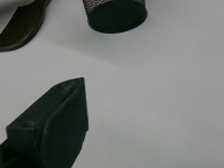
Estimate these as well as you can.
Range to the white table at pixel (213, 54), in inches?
10.0 in
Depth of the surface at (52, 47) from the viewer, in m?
0.323 m
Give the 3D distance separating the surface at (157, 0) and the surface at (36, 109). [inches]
12.9 in
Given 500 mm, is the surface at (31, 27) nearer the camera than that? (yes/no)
yes
